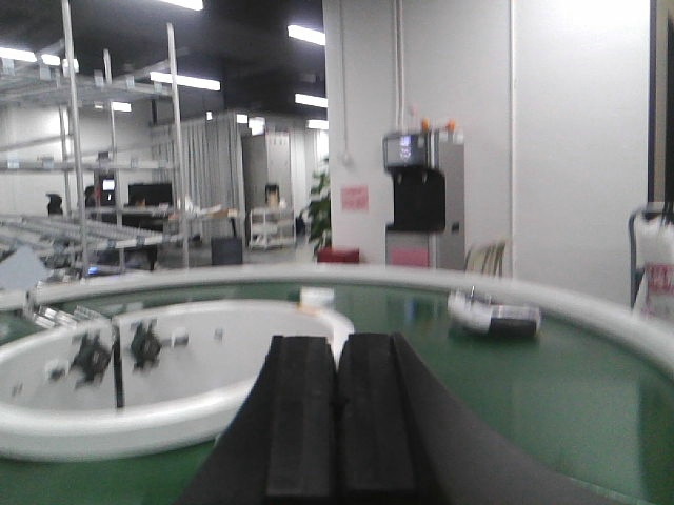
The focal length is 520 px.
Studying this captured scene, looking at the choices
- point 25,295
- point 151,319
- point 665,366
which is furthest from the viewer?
point 25,295

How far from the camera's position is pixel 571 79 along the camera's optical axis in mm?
3020

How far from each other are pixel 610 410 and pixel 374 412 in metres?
0.700

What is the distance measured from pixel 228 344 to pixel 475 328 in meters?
0.537

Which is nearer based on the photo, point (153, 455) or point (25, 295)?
point (153, 455)

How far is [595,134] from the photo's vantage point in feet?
9.791

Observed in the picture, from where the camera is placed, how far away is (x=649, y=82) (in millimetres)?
2782

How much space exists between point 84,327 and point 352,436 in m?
1.090

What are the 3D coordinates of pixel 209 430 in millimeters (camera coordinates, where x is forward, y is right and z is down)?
(642, -155, 242)

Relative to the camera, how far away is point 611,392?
0.727 meters

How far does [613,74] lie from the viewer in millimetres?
2883

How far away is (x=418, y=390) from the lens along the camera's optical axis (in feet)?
0.316

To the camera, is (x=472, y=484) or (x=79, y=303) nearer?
(x=472, y=484)

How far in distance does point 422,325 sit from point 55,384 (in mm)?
721

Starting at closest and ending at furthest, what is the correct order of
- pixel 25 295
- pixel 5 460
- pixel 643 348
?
pixel 5 460 → pixel 643 348 → pixel 25 295

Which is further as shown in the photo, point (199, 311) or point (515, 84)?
point (515, 84)

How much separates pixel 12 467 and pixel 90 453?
3.32 inches

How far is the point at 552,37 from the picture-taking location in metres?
3.055

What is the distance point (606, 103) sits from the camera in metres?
2.926

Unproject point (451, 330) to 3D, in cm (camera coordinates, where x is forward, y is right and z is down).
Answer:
(105.5, 23.5, 19.6)

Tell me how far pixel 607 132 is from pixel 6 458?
3.129m

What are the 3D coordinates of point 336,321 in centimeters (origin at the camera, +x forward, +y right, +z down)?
(101.4, 0.2, 17.0)

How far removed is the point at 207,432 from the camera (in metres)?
0.642
